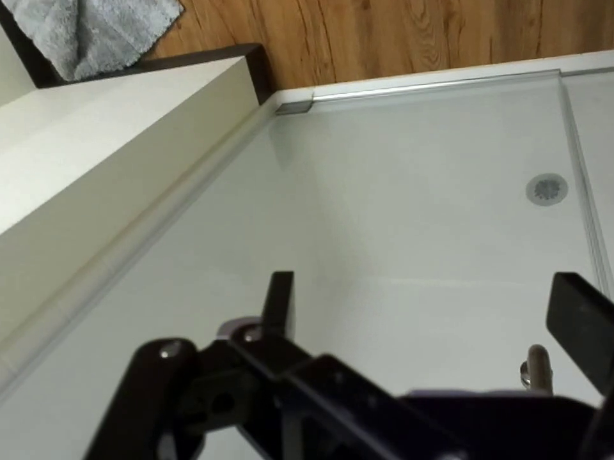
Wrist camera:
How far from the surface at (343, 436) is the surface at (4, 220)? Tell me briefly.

approx 809 mm

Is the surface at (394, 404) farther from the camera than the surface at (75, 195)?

no

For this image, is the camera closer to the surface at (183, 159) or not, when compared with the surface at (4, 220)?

no

